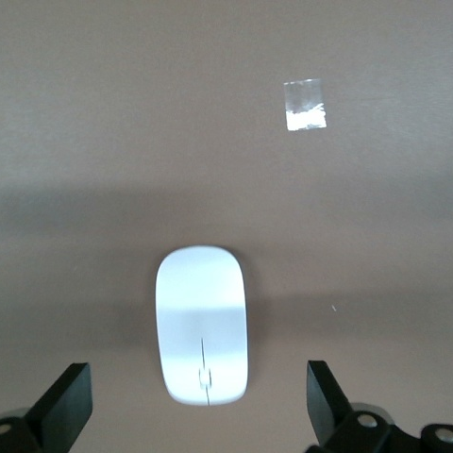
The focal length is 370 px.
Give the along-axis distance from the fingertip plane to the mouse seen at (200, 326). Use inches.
3.4 inches.
